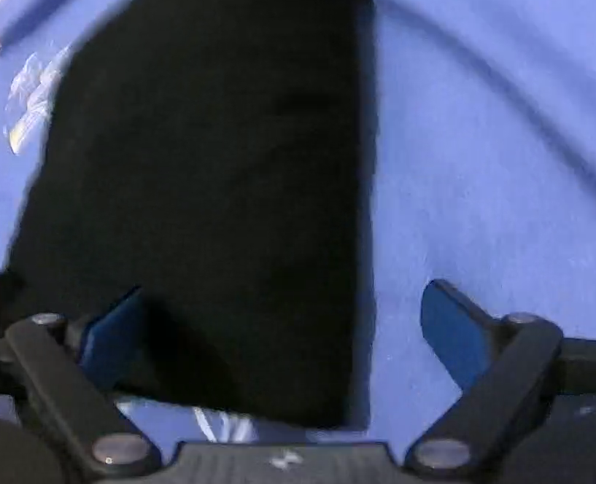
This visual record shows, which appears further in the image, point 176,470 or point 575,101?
point 575,101

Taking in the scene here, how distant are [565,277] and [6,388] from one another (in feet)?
0.402

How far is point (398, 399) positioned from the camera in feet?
0.463

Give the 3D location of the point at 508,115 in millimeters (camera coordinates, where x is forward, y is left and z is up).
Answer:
(149, -62, 36)

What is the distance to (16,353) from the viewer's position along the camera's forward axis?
8.0 cm

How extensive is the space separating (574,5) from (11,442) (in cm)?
17.4

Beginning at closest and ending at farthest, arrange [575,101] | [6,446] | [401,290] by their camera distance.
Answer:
[6,446], [575,101], [401,290]

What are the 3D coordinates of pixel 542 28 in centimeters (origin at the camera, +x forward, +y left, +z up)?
(14.4, -7.5, 6.2)

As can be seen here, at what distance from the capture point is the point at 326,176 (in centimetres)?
17.3

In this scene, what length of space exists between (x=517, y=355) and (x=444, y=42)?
128 mm

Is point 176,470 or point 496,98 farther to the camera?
point 496,98

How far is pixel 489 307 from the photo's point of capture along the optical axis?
136 mm

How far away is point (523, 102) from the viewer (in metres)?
0.146

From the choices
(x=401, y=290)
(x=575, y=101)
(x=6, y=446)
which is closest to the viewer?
(x=6, y=446)

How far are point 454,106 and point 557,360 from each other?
0.102 m

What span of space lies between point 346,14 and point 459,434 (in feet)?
0.582

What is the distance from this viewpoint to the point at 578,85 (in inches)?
5.11

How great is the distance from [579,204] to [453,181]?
0.041 metres

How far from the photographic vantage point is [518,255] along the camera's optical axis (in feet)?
0.442

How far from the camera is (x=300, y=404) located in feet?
0.454

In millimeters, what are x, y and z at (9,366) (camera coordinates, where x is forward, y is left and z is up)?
(79, 46, -22)

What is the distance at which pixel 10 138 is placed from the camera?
50.8 cm
